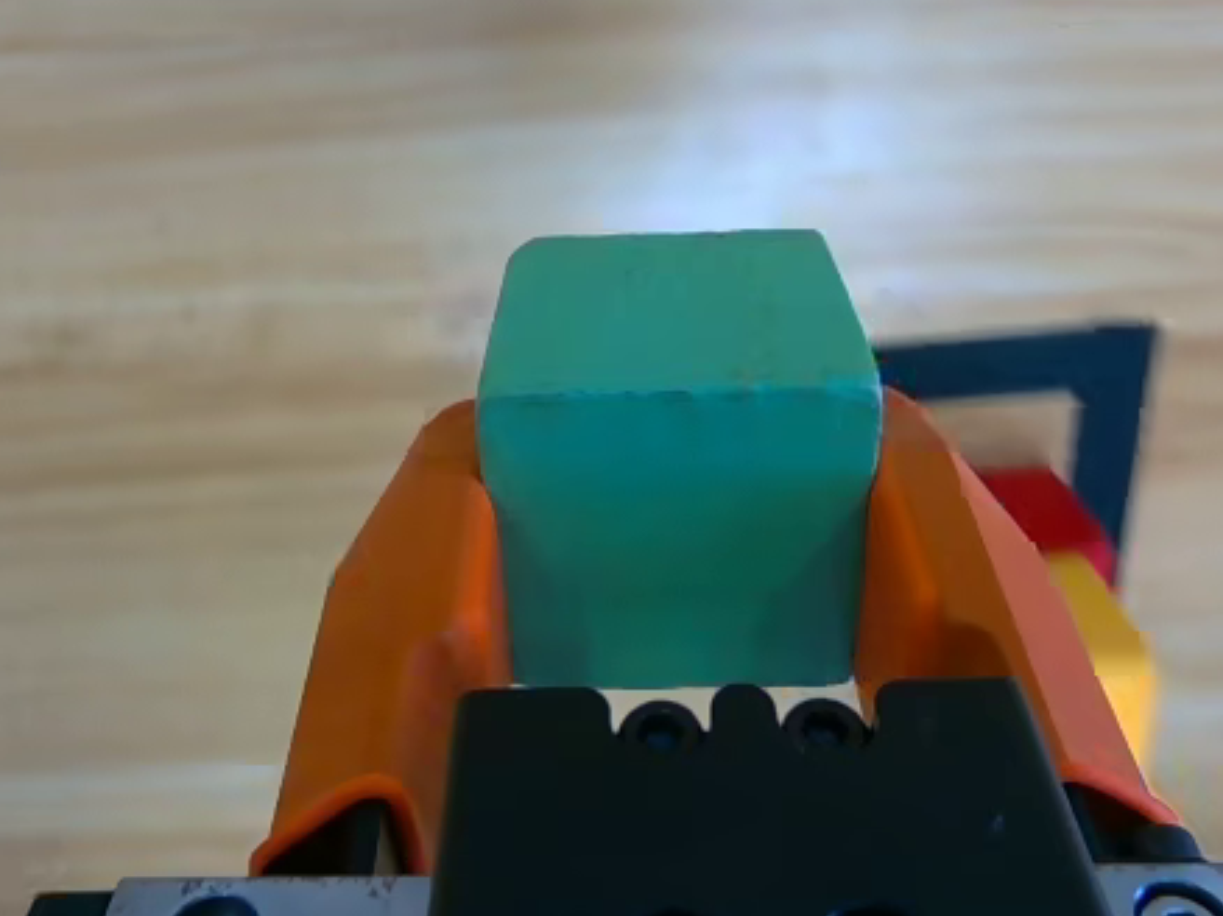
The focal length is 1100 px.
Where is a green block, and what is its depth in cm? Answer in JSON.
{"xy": [679, 392], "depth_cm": 11.0}
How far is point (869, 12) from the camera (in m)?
0.25
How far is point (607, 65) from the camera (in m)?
0.25
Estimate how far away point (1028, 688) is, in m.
0.09
